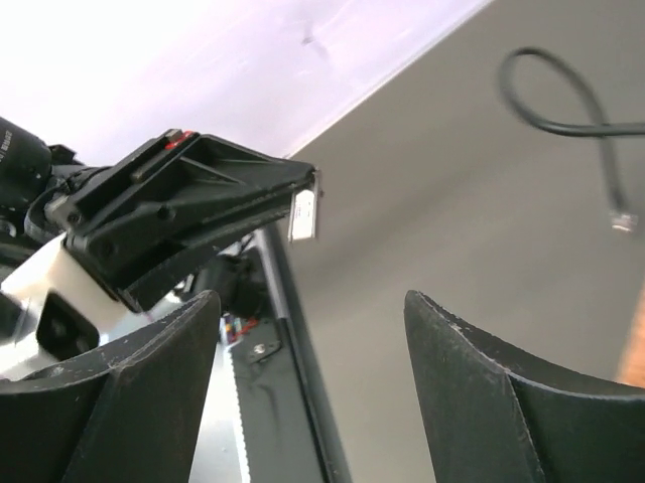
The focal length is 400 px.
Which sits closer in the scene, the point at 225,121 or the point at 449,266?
the point at 449,266

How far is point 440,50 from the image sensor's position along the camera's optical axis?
0.629 metres

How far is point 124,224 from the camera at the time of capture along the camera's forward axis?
19.5 centimetres

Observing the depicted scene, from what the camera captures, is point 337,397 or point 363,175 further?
point 363,175

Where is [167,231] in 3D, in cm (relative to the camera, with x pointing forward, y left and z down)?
(20.7, 8.1, -0.7)

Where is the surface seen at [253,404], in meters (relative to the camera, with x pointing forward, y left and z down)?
(0.595, 0.104, 0.241)

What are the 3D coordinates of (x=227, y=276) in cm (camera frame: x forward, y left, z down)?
(56.8, 13.7, 4.5)

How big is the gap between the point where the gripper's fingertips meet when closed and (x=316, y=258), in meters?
0.480

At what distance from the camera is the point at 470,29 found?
0.608 meters

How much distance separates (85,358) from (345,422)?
0.478m

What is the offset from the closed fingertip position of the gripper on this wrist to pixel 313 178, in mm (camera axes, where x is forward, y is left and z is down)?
(66, 1, -56)

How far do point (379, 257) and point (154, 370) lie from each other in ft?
1.603

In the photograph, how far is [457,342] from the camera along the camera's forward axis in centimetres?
9.5

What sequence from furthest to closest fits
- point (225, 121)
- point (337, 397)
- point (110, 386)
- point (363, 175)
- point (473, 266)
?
point (225, 121) → point (363, 175) → point (337, 397) → point (473, 266) → point (110, 386)

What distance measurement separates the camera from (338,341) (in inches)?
21.84

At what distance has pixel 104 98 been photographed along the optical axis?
0.645m

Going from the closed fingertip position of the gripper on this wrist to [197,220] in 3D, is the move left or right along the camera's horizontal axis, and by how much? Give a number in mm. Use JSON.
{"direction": "left", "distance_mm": 63}

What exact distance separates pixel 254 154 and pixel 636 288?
39.1 cm

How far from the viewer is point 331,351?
0.556 m

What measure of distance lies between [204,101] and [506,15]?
0.504 metres

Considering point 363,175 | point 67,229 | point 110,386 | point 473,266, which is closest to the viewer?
point 110,386

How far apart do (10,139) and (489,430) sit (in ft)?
0.945

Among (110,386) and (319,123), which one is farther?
(319,123)

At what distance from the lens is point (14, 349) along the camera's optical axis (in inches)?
6.79

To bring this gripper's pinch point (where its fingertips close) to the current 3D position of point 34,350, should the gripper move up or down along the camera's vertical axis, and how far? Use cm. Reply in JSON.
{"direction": "down", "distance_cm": 2.7}

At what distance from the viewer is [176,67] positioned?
638 millimetres

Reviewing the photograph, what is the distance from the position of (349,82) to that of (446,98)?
0.716 feet
